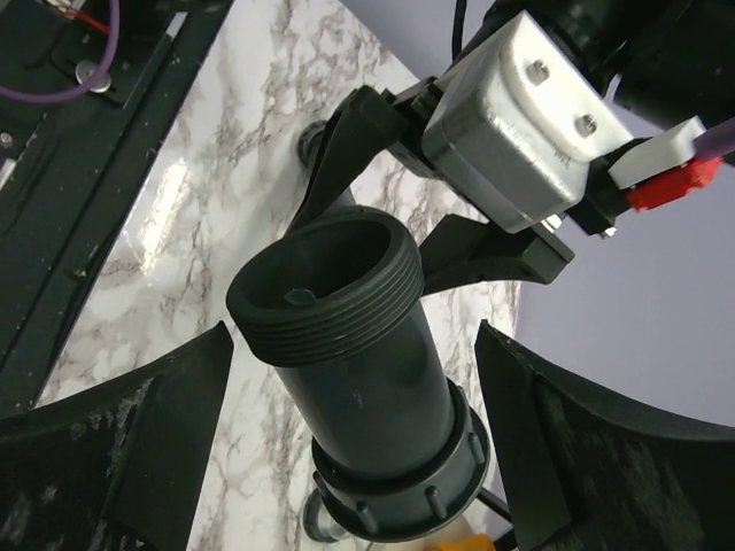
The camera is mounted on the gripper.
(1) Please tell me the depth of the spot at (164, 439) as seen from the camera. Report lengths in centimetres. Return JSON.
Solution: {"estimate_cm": 9.9}
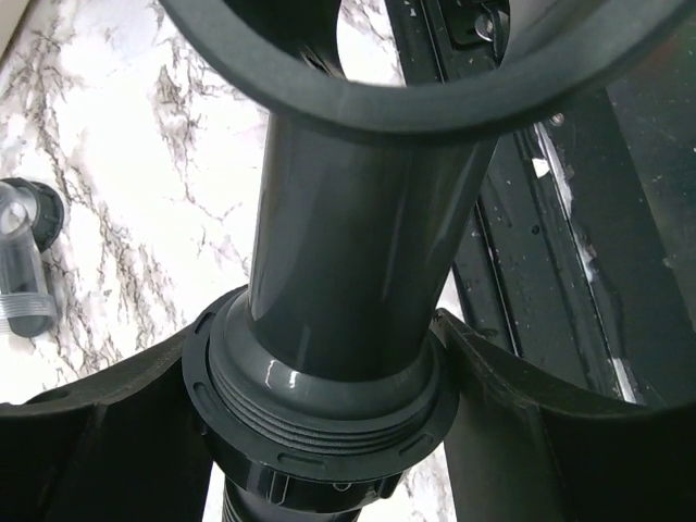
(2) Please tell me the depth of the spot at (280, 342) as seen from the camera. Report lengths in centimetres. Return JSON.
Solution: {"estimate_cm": 8.9}
